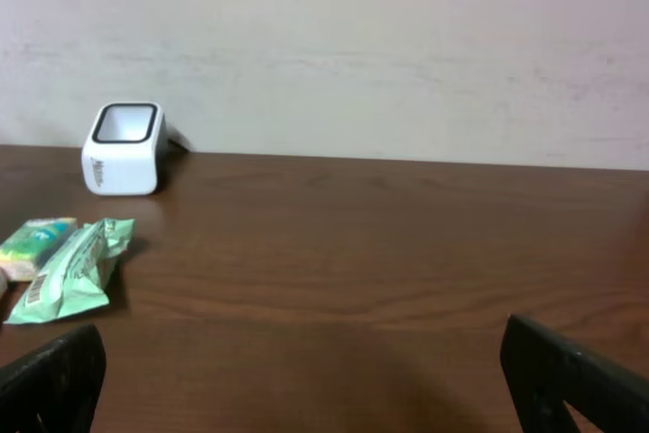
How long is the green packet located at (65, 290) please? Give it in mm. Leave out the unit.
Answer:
106
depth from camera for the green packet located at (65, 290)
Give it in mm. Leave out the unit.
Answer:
298
